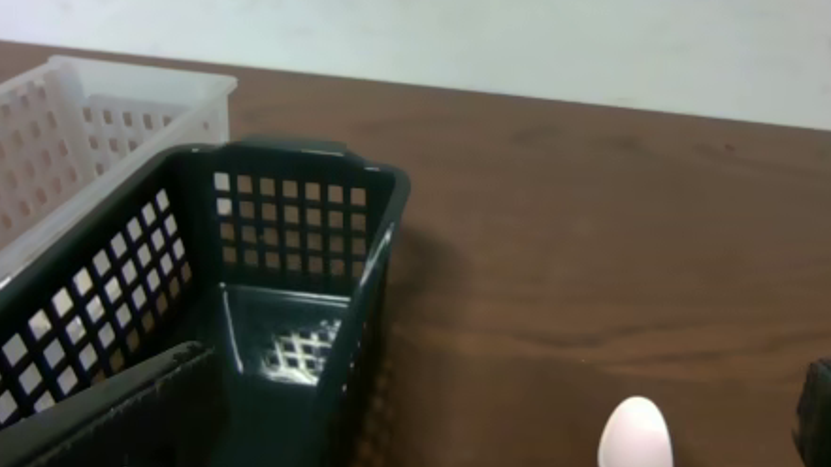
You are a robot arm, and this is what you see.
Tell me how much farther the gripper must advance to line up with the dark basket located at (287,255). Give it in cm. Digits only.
22.2
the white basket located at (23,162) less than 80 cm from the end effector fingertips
Yes.
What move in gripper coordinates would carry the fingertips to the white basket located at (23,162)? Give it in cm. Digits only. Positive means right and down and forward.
-27.9, 6.6, 24.5
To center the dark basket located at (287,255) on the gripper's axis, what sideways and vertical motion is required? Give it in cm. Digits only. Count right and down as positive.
-12.5, 11.2
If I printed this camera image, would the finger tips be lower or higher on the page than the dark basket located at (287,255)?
Lower.
